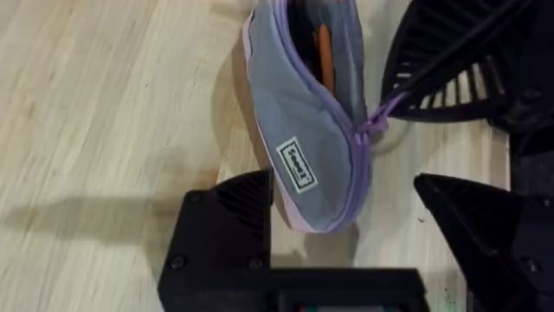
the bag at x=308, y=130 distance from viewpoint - 0.239 meters
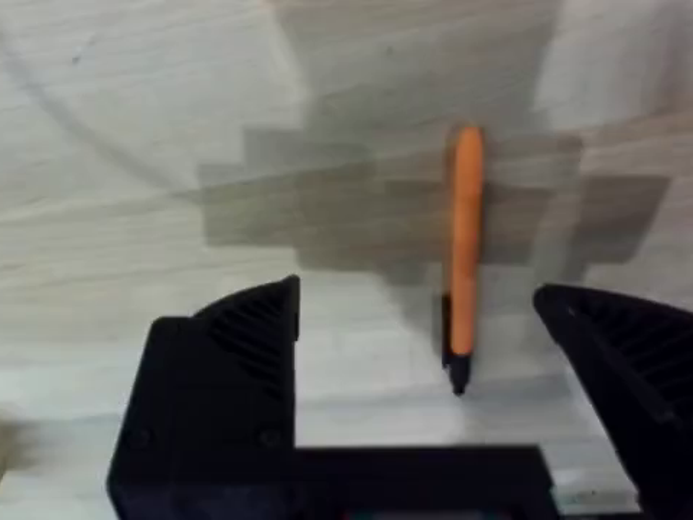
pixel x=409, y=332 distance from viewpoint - 0.261 meters
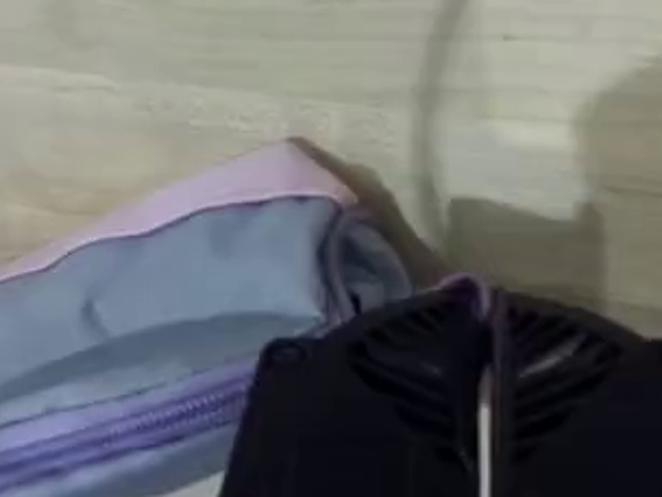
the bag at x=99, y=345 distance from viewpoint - 0.221 meters
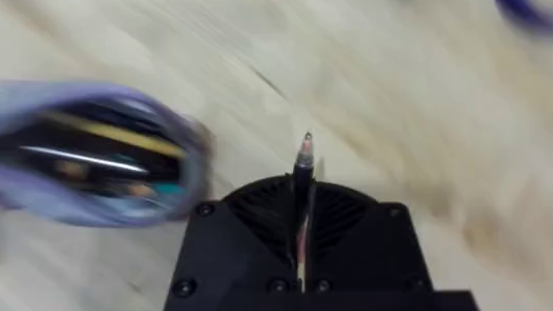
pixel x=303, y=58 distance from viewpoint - 0.343 meters
